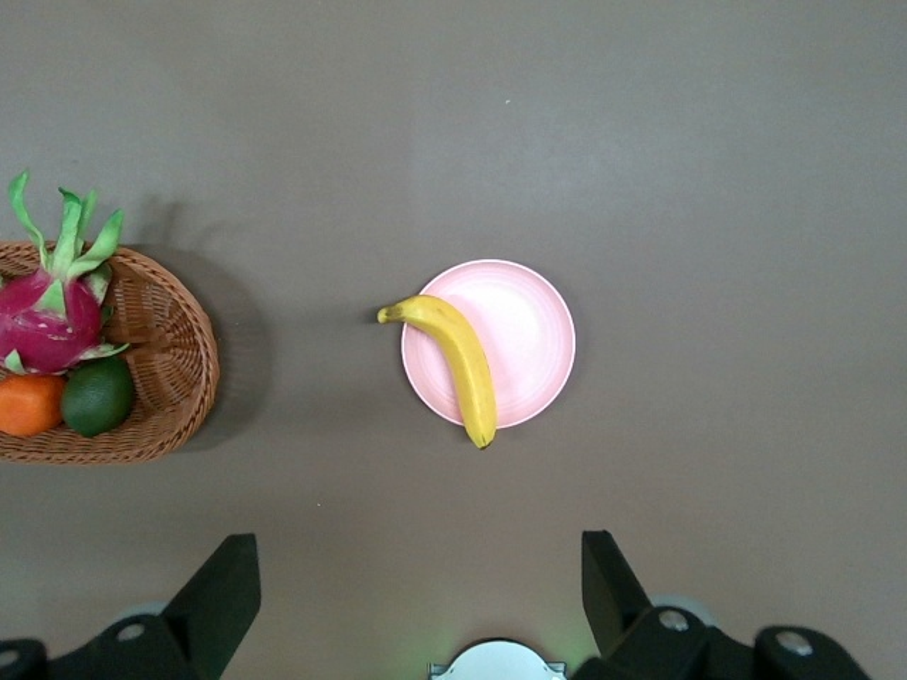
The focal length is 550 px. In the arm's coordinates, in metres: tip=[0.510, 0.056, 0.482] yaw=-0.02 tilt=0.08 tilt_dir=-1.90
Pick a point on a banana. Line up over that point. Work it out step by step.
Banana: pixel (432, 315)
Spot straight below the gripper: (452, 317)
Offset right in the image ~ -0.021 m
Offset up in the image ~ 0.005 m
Image right, in the arm's axes = (cos(yaw), sin(yaw)) = (cos(-0.02), sin(-0.02)) = (1.000, -0.020)
Image up, in the arm's axes = (-sin(yaw), cos(yaw)) = (0.020, 1.000)
Move = offset right * image right + offset up * image up = -0.021 * (1.000, -0.020) + 0.005 * (0.020, 1.000) = (-0.021, 0.005) m
Target = tip + move = (0.510, 0.056) + (-0.021, 0.005) = (0.489, 0.061) m
Length of the move = sqrt((-0.021)**2 + 0.005**2) = 0.022 m
Already lined up (within 0.02 m)? 0.022 >= 0.02, so no
